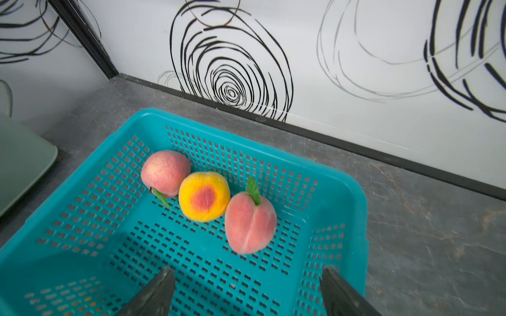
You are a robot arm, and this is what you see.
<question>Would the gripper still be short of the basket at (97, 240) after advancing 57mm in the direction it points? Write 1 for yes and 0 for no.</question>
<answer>1</answer>
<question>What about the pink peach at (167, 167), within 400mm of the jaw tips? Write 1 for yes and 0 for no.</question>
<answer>1</answer>
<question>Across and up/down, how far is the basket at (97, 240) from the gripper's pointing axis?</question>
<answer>left: 226mm, down: 135mm</answer>
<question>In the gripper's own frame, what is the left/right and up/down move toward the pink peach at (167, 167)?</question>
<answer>left: 124mm, down: 46mm</answer>
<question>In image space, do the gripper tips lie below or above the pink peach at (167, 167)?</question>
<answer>below</answer>
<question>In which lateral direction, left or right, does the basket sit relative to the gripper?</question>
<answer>left</answer>
